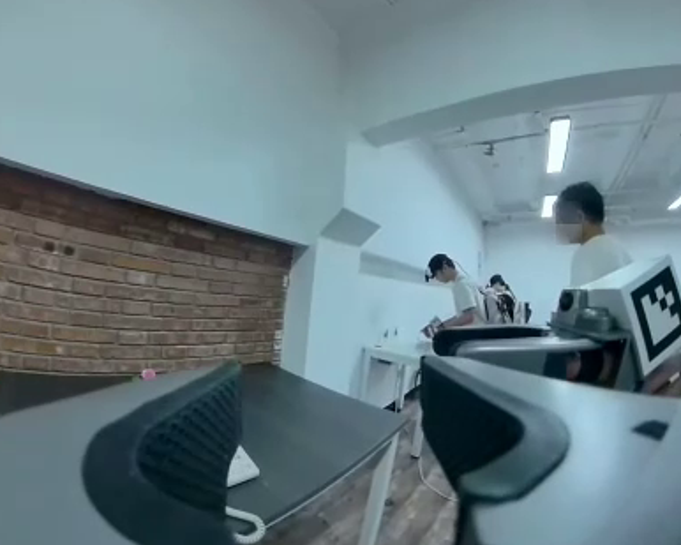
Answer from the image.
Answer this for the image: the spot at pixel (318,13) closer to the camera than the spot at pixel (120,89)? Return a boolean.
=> False
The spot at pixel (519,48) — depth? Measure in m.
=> 0.89 m
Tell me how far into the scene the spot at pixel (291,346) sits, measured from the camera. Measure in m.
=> 1.45 m
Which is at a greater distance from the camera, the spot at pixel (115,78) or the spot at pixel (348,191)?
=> The spot at pixel (348,191)
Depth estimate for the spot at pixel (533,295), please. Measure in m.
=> 4.75 m
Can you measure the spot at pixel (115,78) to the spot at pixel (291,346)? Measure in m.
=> 1.47 m
